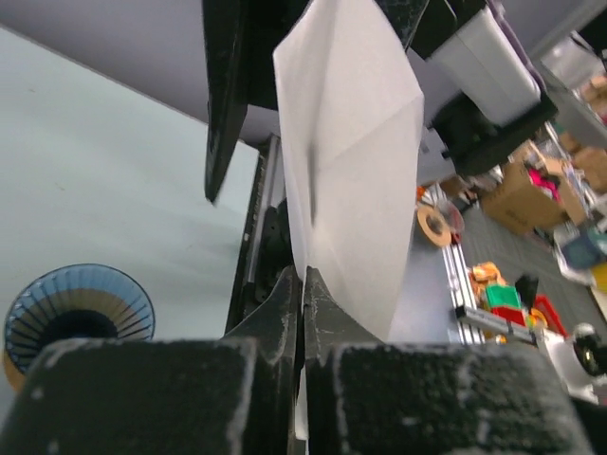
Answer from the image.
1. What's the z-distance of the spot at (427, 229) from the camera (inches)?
Close to 36.3 inches.
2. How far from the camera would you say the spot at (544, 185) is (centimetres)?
The camera is 310.7 centimetres from the spot at (544, 185).
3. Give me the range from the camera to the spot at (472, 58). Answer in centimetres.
Roughly 32.2 centimetres.
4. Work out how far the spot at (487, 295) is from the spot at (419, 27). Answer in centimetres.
Straight line: 208.5 centimetres.
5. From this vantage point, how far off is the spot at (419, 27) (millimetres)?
It's about 261 millimetres away.
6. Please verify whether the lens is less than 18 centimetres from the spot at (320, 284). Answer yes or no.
Yes
